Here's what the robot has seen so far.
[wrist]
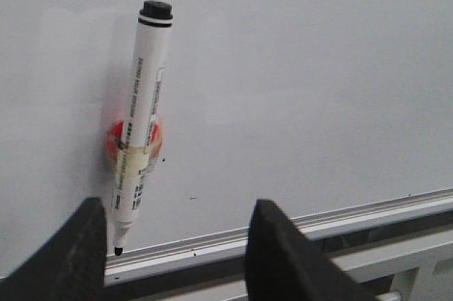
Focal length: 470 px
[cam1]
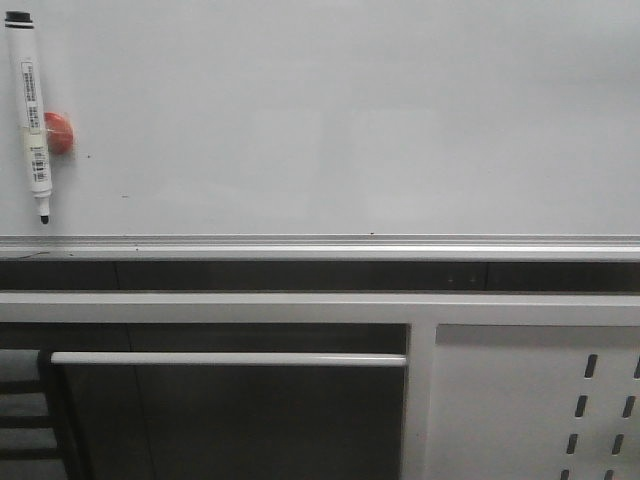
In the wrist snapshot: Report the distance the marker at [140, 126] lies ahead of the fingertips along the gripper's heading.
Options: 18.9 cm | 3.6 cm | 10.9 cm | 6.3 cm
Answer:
10.9 cm
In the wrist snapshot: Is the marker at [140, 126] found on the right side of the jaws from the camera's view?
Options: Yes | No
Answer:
No
